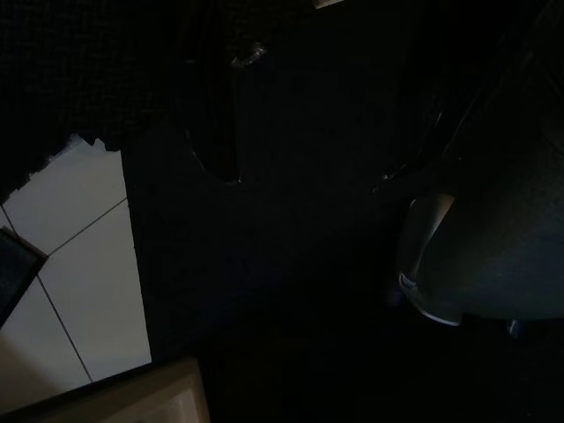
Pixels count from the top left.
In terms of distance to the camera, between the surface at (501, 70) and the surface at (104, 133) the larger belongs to the surface at (104, 133).
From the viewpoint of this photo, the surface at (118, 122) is 26.2 in away.
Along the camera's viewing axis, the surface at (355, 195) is 23.7 in out.
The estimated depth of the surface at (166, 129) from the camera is 27.0 in.
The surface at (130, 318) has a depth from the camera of 24.4 in.
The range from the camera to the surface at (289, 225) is 24.0 in.
